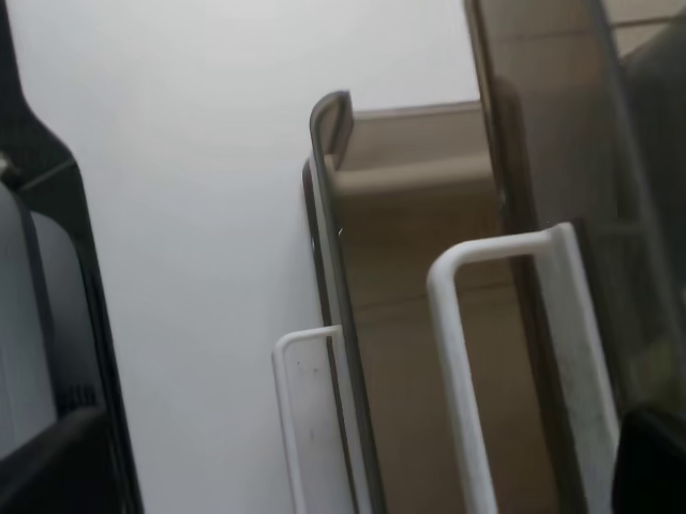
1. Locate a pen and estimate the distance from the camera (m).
Not in the image.
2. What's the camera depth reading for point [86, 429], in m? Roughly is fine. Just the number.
0.11
